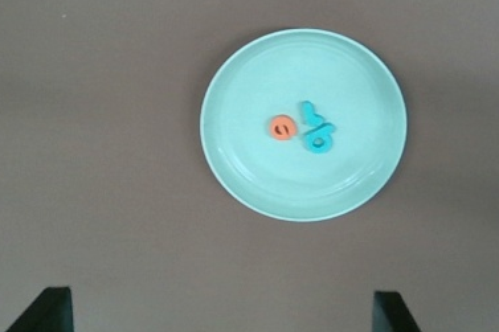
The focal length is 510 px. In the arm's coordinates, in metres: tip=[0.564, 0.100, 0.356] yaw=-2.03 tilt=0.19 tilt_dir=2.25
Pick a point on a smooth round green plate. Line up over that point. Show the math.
Smooth round green plate: at (289, 68)
Where the gripper would land: (275, 73)
Offset right in the picture ≈ 0.013 m
Offset up in the picture ≈ 0.005 m
Picture right, in the arm's axes = (cos(yaw), sin(yaw)) = (cos(-2.03), sin(-2.03)) = (-0.443, -0.896)
Picture up, in the arm's axes = (-sin(yaw), cos(yaw)) = (0.896, -0.443)
Move = offset right × picture right + offset up × picture up = 0.013 × (-0.443, -0.896) + 0.005 × (0.896, -0.443) = (-0.001, -0.014) m
Goal = tip + move = (0.564, 0.100) + (-0.001, -0.014) = (0.563, 0.086) m
Distance to move = √((-0.001)² + (-0.014)²) = 0.014 m
Lined up already (within 0.02 m)? 0.014 < 0.02, so yes
